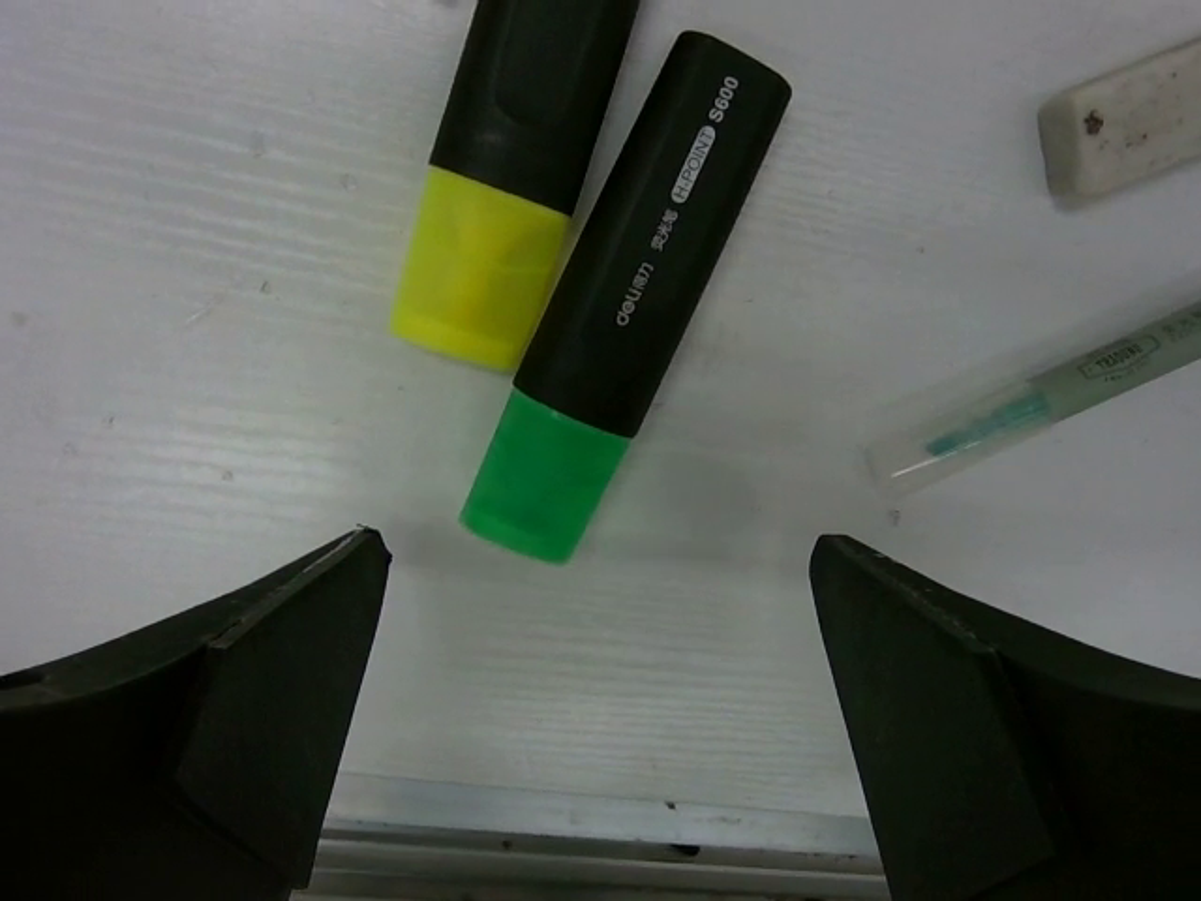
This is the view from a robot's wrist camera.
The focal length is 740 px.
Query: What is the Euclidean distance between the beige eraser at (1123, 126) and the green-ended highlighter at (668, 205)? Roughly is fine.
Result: roughly 0.09 metres
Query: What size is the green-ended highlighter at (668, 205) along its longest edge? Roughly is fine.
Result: roughly 0.10 metres
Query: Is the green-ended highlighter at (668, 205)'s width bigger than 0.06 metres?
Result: no
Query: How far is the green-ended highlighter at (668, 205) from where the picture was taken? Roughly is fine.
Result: roughly 0.13 metres
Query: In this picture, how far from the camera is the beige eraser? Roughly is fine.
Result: roughly 0.14 metres
